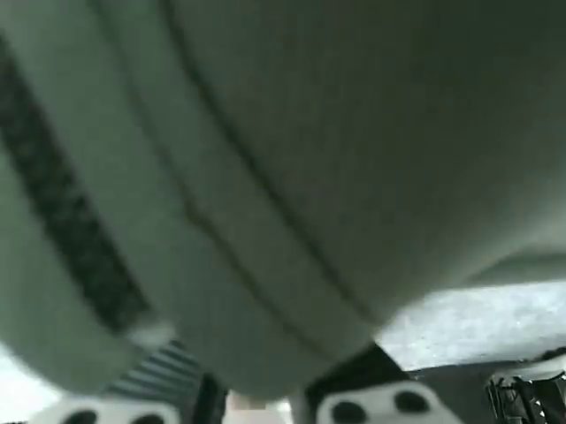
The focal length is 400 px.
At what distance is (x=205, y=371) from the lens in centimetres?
8.7

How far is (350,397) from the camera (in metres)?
0.076

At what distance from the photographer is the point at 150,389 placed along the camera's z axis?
0.079 m

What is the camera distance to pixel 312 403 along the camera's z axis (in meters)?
0.079

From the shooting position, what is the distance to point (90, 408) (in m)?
0.072

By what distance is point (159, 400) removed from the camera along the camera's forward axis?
77 millimetres

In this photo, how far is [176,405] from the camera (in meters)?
0.075

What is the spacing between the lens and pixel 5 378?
0.205 meters

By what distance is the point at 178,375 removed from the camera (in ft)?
0.274
